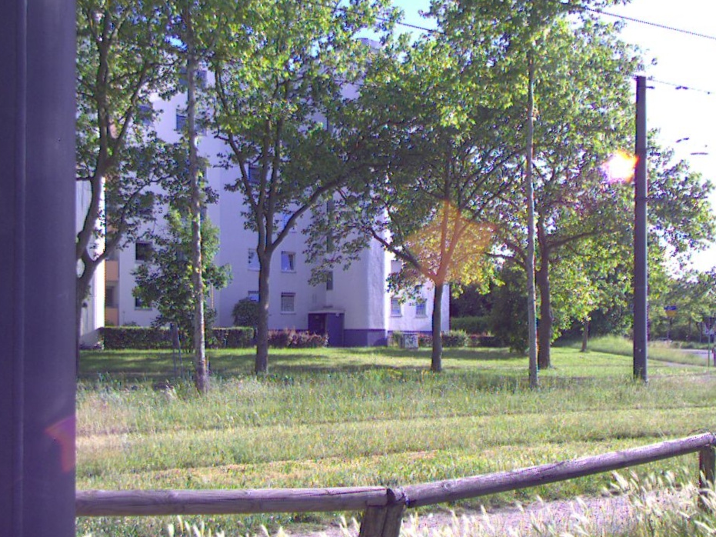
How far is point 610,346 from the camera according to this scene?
5919cm

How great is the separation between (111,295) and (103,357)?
17555mm

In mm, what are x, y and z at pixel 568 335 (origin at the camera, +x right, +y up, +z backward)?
(17696, -5523, -65024)

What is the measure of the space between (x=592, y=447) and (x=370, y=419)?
9.92 feet

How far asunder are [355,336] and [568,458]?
43570 mm

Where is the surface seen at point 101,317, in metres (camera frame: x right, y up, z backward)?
(-14.93, -2.73, -43.04)

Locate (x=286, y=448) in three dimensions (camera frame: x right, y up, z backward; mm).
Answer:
(-822, -1995, -8559)

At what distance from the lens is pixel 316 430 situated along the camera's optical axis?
944 centimetres

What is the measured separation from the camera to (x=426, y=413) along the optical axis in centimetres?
1252

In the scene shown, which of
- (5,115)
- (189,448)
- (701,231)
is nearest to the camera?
(5,115)

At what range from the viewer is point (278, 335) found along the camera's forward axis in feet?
152

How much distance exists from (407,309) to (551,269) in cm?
1904

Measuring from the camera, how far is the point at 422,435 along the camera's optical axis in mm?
9757

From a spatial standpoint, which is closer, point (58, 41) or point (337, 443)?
point (58, 41)

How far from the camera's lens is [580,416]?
11.3 meters

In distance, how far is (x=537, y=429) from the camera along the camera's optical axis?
10.5 metres

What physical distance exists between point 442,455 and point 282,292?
1784 inches

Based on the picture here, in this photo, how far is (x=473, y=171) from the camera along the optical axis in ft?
102

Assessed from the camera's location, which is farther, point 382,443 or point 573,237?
point 573,237

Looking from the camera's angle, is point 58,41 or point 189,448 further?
point 189,448

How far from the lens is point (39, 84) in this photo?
189cm

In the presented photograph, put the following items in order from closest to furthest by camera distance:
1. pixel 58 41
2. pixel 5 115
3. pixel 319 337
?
pixel 5 115
pixel 58 41
pixel 319 337

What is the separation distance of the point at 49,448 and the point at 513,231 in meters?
35.1
